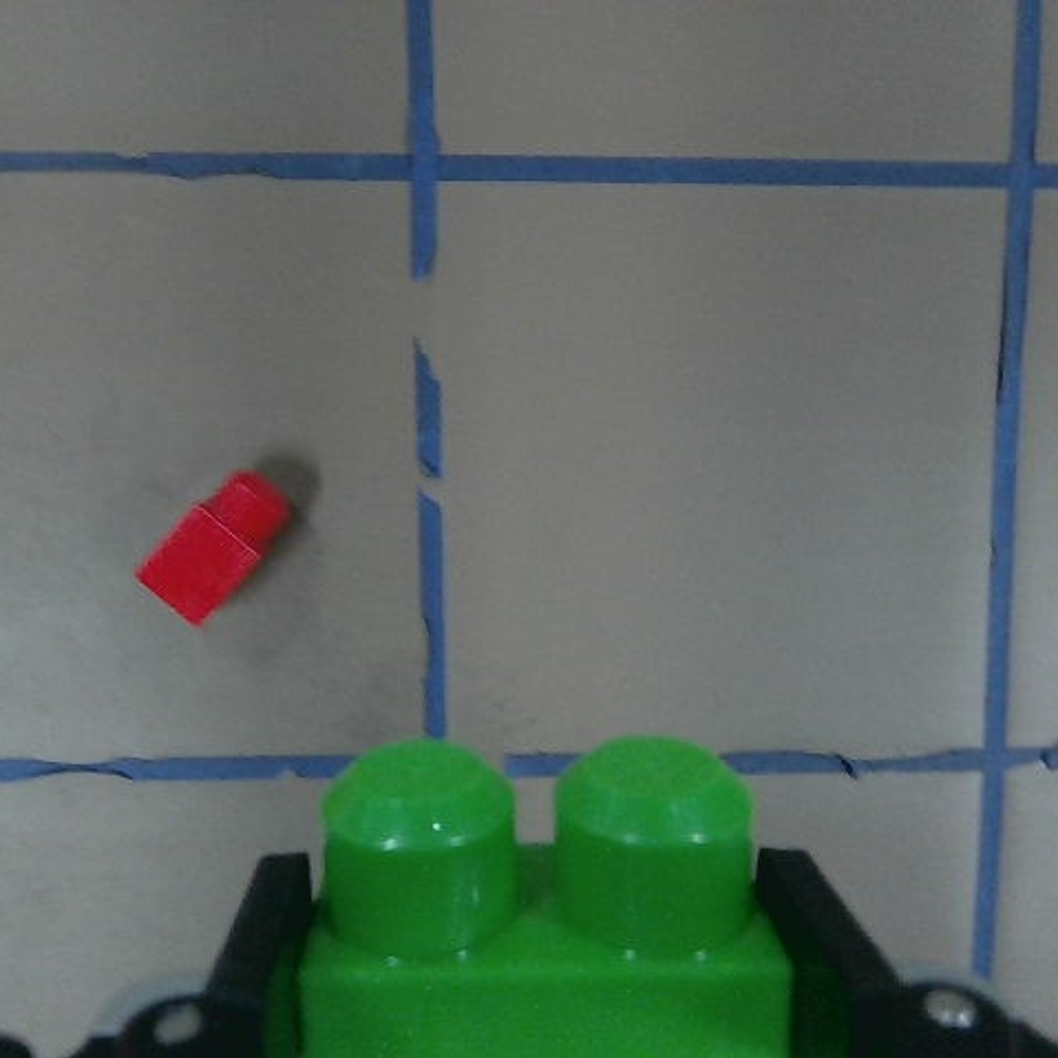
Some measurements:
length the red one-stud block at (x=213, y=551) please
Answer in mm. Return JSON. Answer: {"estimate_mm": 60}
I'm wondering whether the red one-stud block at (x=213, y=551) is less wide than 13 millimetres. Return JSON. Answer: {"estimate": false}
